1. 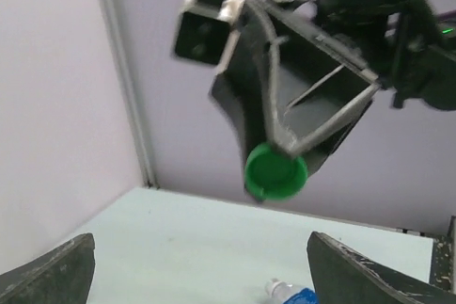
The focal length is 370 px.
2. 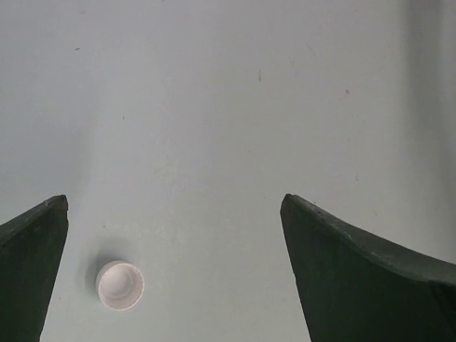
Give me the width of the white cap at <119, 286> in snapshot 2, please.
Best guess: 33 millimetres.
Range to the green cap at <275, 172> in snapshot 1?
The camera is 192 millimetres from the green cap at <275, 172> in snapshot 1.
